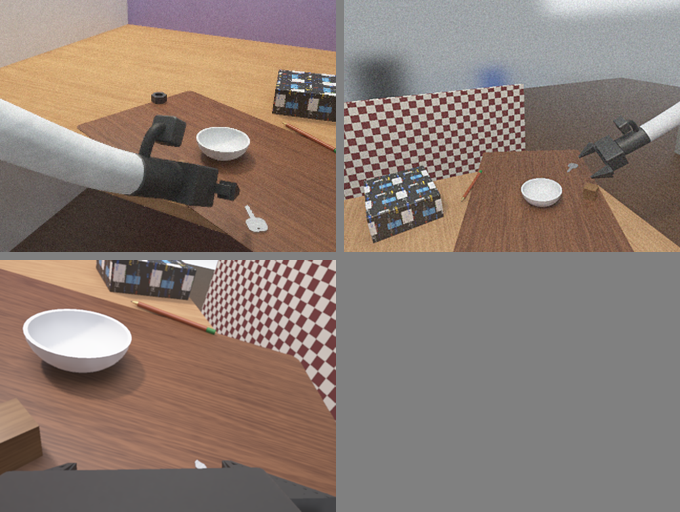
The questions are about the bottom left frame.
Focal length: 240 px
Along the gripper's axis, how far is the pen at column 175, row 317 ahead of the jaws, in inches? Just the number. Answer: 10.7
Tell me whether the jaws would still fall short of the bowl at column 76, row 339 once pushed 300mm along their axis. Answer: no
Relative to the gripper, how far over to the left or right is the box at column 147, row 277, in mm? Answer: left: 25
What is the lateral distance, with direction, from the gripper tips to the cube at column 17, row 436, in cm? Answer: left: 7.1
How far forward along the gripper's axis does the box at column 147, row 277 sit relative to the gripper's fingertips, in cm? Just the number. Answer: 33.3
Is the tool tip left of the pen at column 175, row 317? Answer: yes
